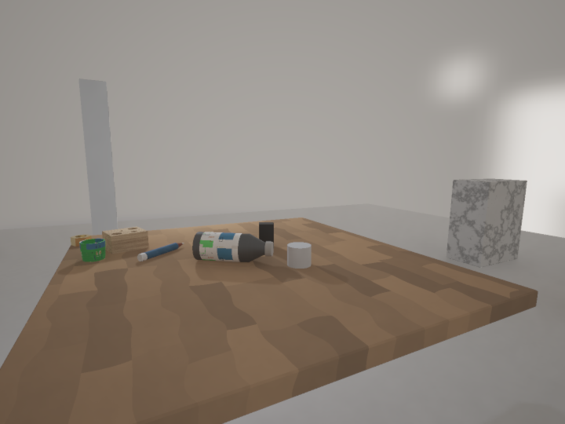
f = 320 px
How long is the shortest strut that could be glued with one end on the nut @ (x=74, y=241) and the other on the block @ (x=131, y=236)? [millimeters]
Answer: 58
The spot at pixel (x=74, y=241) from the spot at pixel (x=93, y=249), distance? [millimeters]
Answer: 169
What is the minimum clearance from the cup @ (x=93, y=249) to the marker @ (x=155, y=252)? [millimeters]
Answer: 77
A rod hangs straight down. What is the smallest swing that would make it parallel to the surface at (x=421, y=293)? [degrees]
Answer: 90
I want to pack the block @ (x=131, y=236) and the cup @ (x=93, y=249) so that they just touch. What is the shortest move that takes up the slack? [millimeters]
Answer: 17
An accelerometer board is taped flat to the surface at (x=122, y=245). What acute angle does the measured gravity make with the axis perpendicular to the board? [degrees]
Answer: 90
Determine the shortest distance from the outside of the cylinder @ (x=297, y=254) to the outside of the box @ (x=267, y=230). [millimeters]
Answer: 105
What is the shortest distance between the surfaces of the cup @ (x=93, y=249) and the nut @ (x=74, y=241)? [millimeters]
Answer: 112
